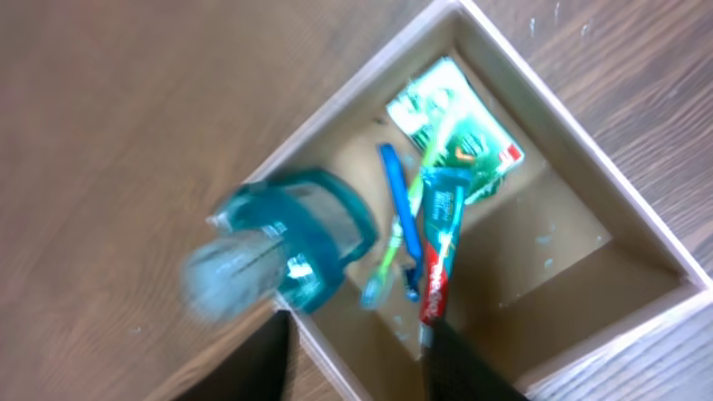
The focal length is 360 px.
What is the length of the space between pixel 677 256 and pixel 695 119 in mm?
131

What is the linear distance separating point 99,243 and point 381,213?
0.310m

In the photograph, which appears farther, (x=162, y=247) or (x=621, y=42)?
(x=162, y=247)

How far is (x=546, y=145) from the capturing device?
23.7cm

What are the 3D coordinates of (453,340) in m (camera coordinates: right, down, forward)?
(0.020, 0.029, 0.076)

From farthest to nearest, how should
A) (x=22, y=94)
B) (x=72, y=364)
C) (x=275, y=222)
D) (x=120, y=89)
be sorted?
(x=72, y=364) → (x=22, y=94) → (x=120, y=89) → (x=275, y=222)

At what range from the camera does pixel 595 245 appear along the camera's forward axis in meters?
0.261

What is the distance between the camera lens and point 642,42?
238 mm

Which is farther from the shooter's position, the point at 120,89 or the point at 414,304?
the point at 120,89

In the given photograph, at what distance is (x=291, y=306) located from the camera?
180 mm

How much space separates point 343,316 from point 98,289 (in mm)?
302

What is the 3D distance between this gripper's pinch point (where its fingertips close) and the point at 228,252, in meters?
0.067

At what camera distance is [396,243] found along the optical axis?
29.7cm

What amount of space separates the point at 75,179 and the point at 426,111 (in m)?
0.374

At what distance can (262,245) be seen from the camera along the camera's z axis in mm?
154

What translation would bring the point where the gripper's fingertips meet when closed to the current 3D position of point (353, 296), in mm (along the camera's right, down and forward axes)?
(-2, 45, 206)

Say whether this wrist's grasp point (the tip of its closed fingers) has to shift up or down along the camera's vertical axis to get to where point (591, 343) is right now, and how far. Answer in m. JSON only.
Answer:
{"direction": "down", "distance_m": 0.039}

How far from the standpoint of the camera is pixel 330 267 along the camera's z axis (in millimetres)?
188

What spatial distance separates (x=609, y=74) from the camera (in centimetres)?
24.5

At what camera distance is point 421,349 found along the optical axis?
1.008 feet

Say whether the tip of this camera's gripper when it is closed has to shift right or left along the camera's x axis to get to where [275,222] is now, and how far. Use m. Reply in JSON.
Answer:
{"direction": "left", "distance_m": 0.038}

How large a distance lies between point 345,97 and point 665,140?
22.0 centimetres

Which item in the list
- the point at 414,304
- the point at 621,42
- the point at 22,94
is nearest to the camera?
the point at 621,42

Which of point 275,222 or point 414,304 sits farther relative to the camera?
point 414,304

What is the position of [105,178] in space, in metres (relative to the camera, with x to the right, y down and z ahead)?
(-0.261, -0.023, 0.370)

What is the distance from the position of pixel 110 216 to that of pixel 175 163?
0.338 ft

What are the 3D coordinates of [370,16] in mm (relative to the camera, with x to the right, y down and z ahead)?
(10, -144, 280)
